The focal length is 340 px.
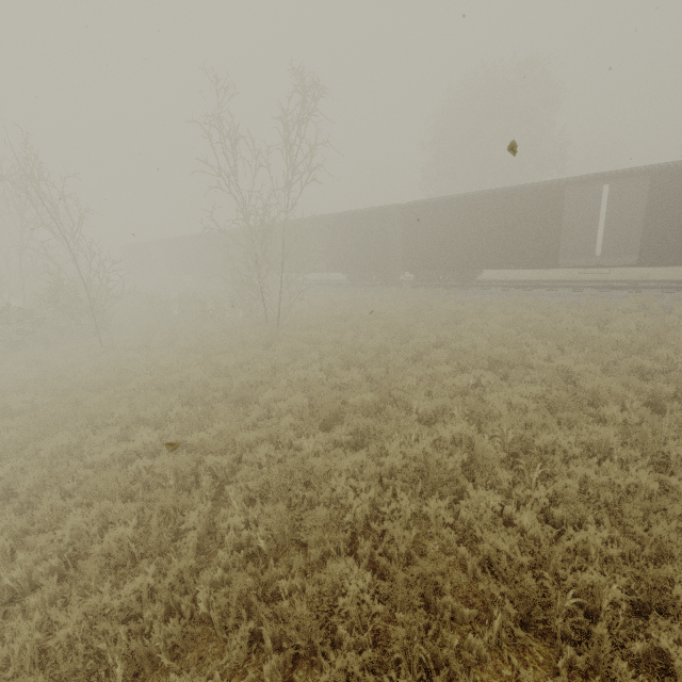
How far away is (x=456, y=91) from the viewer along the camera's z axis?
34.6 m

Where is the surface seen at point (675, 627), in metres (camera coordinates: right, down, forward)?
(3.21, 2.75, 3.28)

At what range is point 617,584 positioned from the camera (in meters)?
3.47

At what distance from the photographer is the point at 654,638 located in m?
3.31

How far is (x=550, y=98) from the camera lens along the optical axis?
31.1m

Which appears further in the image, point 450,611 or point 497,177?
point 497,177

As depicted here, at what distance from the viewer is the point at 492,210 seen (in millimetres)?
16562

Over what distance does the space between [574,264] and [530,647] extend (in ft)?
52.8

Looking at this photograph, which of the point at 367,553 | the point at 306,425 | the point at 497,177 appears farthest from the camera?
the point at 497,177

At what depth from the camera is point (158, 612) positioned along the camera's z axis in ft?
13.1

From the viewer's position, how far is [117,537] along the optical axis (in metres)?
4.86

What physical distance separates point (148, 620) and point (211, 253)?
3115 cm

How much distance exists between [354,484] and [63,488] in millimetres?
5714

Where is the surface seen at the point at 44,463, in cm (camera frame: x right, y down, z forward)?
(-584, 240, 671)

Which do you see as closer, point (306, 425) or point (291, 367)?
point (306, 425)

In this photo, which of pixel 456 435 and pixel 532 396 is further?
pixel 532 396

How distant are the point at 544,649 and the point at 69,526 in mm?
6429

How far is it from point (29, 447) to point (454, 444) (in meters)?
9.46

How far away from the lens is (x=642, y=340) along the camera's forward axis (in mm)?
9781

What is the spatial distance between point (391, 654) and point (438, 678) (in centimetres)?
46

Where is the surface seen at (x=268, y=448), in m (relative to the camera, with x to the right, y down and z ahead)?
(-1.39, 2.05, 6.51)

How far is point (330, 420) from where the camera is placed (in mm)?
7895

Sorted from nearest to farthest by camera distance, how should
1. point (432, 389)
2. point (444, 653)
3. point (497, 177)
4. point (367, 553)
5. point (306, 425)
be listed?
point (444, 653) → point (367, 553) → point (306, 425) → point (432, 389) → point (497, 177)
